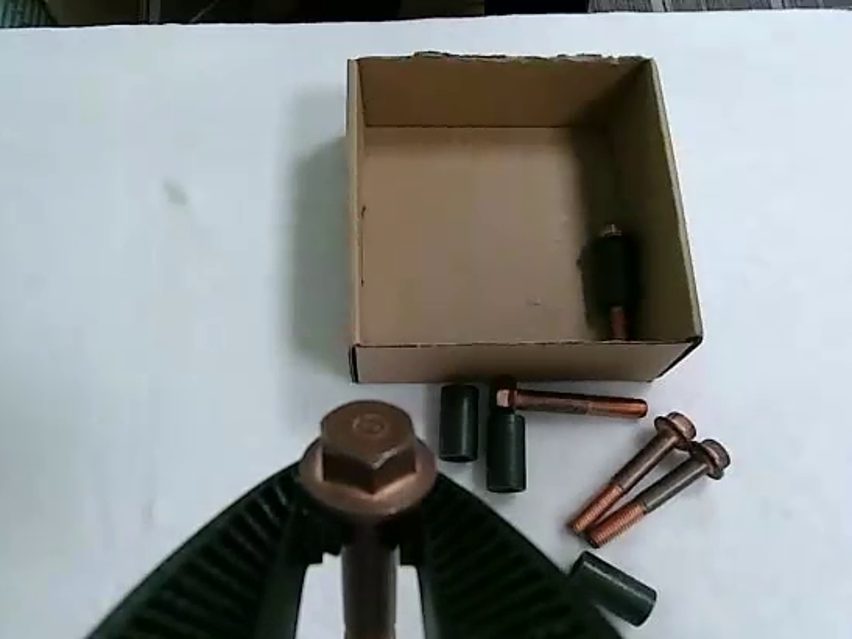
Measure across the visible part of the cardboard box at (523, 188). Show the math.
Actual span ≈ 16.4 cm
Edge pixels: (523, 56), (525, 378)
Apparent span = √((525 − 523)² + (378 − 56)²) = 322 px
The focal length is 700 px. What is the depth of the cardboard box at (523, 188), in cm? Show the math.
Depth = focal length × actual span ÷ apparent span = 700 × 16.4 ÷ 322 = 35.7 cm
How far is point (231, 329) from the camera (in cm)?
36.0
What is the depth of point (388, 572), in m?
0.126
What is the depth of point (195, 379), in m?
0.349
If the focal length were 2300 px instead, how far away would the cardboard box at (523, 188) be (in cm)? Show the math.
Depth = focal length × actual span ÷ apparent span = 2300 × 16.4 ÷ 322 = 117.1 cm
